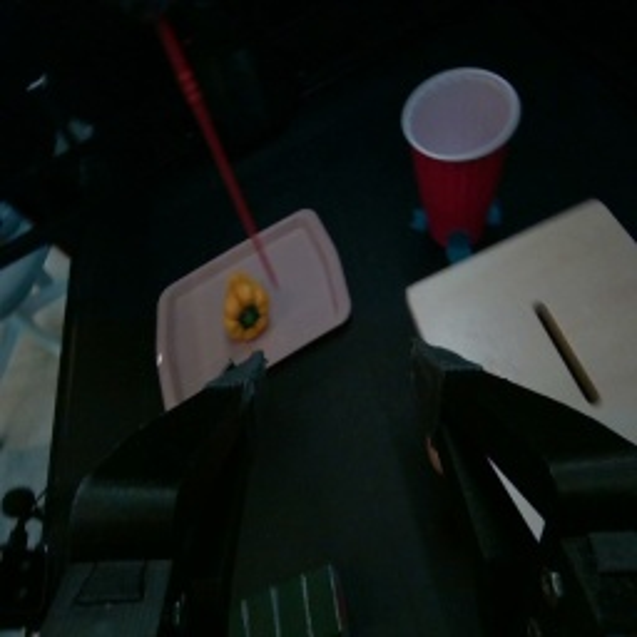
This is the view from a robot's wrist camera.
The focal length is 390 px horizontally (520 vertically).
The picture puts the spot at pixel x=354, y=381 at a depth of 38.8 centimeters.
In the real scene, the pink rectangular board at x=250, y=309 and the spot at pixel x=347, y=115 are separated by 30.9 centimeters, point to point.
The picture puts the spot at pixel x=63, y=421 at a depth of 46.0 centimeters.
